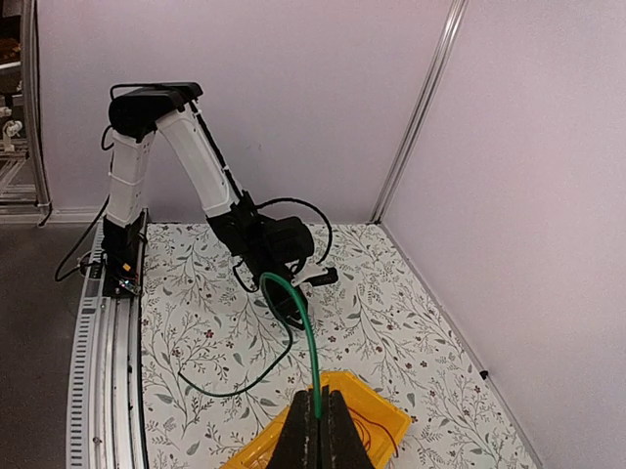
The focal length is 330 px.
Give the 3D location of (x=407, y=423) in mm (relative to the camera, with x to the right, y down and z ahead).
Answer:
(149, 308, 461)

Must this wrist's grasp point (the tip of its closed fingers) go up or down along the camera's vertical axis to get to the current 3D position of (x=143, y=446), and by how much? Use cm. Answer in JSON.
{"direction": "down", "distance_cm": 28.3}

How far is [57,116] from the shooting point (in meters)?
0.595

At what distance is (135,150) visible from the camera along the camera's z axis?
471mm

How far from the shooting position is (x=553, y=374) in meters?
0.523

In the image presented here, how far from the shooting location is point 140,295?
62.1 centimetres

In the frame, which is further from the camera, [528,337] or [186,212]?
[186,212]

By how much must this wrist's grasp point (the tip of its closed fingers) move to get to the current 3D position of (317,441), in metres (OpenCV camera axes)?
(-0.001, -0.003, -0.025)

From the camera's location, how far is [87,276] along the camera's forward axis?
1.996 feet

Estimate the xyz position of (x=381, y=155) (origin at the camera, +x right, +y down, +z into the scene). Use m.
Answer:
(0.207, -0.233, 0.988)

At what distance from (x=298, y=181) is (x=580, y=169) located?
72.1 cm

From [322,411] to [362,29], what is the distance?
2.784ft

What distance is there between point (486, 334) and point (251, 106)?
795 mm

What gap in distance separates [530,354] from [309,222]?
28.74 inches

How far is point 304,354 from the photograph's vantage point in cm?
62.2

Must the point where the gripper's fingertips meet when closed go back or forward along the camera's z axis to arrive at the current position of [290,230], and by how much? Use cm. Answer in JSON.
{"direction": "forward", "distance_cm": 43.5}

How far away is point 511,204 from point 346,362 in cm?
49.3

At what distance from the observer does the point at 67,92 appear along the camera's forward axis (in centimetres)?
57.5

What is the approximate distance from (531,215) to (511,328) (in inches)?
10.08

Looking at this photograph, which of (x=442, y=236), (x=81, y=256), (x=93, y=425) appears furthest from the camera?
(x=442, y=236)

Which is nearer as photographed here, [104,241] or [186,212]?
[104,241]

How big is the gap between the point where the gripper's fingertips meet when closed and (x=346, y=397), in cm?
51.0

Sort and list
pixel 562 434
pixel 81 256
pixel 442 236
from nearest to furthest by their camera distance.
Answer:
pixel 562 434
pixel 81 256
pixel 442 236

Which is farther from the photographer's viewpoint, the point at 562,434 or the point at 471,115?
the point at 471,115

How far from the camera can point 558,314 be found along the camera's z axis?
53.4cm

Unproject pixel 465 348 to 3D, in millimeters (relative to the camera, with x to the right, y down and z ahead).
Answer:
(370, 285, 728)

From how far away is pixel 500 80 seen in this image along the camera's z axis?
648 mm
